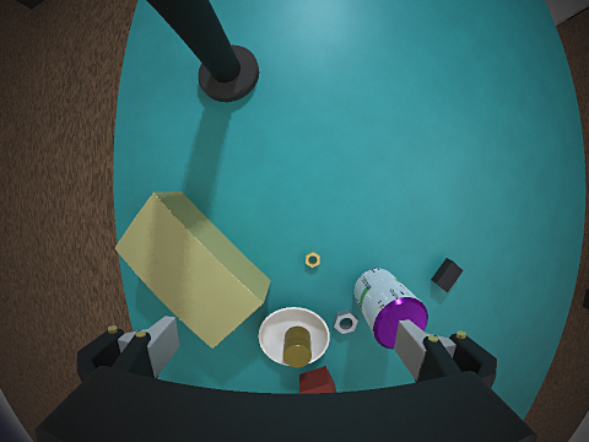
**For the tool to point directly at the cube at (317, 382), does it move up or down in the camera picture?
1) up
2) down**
2

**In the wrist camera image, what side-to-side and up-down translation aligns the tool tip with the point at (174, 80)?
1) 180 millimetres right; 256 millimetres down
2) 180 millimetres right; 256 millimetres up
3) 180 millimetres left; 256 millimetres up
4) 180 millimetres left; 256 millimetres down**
3

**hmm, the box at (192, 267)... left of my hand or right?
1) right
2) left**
2

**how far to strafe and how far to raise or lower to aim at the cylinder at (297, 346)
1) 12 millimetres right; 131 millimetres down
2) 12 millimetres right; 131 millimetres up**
1

